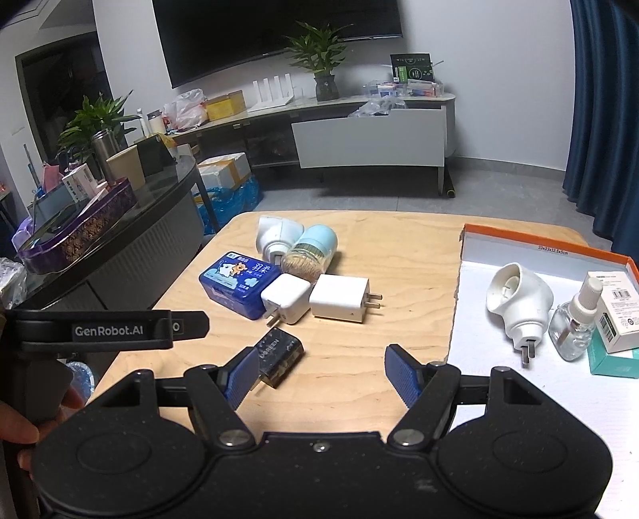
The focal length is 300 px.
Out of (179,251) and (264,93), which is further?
(264,93)

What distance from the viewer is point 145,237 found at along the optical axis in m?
0.524

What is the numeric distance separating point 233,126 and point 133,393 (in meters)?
1.388

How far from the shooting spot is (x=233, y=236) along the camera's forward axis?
43.2 cm

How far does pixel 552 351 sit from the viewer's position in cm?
19.6

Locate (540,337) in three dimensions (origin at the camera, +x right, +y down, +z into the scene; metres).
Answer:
(0.170, 0.044, 0.183)

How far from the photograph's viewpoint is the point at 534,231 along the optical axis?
32.8 centimetres

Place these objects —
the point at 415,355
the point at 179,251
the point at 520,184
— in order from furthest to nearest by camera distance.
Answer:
the point at 520,184
the point at 179,251
the point at 415,355

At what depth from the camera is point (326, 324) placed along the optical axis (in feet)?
0.902

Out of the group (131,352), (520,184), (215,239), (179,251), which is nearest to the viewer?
(131,352)

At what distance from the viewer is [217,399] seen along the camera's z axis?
0.236ft

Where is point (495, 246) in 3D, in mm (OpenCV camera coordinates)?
(182, -35, 274)

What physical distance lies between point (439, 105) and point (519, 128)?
590mm

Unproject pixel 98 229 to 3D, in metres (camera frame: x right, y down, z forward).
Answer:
(-0.389, -0.088, 0.402)

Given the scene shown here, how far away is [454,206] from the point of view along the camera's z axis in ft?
3.630

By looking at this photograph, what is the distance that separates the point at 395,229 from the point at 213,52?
5.154 feet

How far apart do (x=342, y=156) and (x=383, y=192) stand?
11.18 inches

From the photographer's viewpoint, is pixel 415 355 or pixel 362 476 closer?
pixel 362 476

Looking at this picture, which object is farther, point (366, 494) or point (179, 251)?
point (179, 251)

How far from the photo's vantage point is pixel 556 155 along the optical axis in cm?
109.8

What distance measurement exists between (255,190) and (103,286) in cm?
97.9

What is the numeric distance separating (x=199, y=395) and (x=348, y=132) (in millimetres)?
1100

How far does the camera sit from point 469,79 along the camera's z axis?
3.417ft
